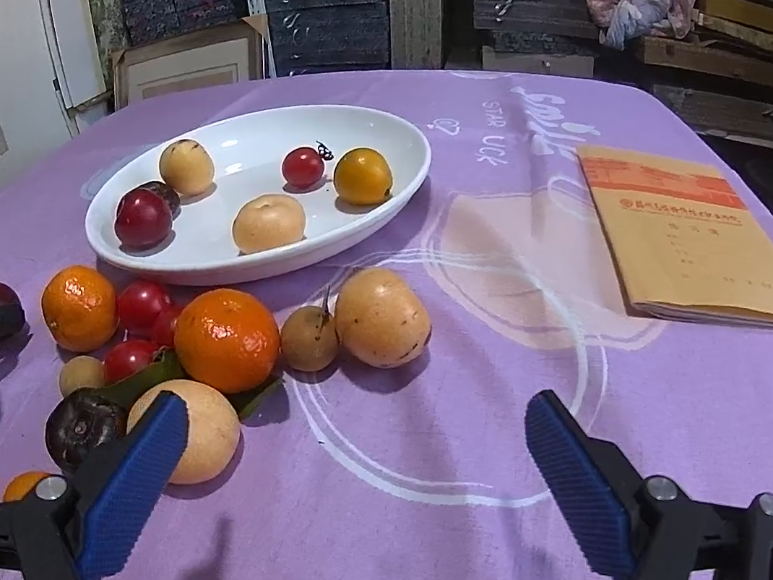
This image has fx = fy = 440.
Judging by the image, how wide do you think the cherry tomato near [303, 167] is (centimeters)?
3.3 cm.
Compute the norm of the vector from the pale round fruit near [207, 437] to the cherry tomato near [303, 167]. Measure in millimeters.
214 mm.
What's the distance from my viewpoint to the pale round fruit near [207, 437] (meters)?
0.149 m.
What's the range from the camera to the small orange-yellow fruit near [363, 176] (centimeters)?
27.8 cm.
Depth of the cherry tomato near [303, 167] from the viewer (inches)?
12.3 in.
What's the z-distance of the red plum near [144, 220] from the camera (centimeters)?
26.2 cm.
